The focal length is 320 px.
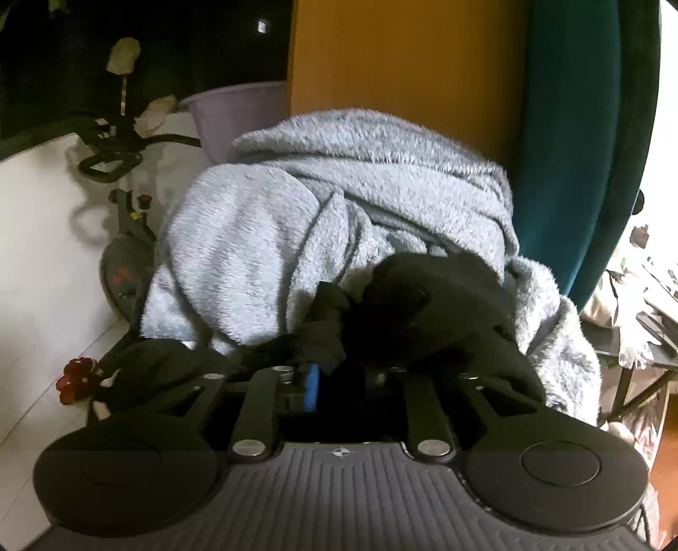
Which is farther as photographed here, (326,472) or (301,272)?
(301,272)

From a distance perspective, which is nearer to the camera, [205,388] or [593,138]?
[205,388]

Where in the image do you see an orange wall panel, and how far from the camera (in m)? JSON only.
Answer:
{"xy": [403, 59], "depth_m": 0.279}

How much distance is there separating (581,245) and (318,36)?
1.225 feet

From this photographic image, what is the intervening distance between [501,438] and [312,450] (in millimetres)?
43

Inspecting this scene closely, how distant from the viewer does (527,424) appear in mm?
62

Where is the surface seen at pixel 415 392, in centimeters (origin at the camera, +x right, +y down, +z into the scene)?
(2.1, 3.2, 8.3)

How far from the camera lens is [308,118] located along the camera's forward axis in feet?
0.972

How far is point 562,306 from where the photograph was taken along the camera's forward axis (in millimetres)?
189

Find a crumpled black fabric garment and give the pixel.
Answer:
[428,313]

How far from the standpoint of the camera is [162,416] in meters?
0.065

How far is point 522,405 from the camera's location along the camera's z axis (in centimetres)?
7.2

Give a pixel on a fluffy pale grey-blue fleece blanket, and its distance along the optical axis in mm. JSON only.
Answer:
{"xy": [339, 203], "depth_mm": 224}

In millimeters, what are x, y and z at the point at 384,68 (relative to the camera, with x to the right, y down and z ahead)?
(48, -233, 292)

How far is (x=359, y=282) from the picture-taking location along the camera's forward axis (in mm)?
202

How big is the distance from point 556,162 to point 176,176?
128.7 centimetres

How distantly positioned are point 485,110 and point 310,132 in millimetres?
186

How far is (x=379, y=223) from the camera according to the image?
9.24 inches

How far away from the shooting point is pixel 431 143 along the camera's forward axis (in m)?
0.274

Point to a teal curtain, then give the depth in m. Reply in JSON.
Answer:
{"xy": [584, 126], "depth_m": 0.205}

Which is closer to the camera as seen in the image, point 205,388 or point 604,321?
point 205,388
